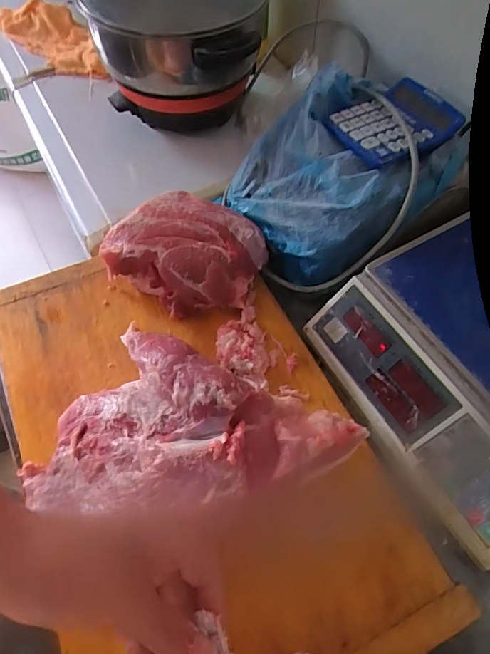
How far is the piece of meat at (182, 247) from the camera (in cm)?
57.6
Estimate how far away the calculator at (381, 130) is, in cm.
56.0
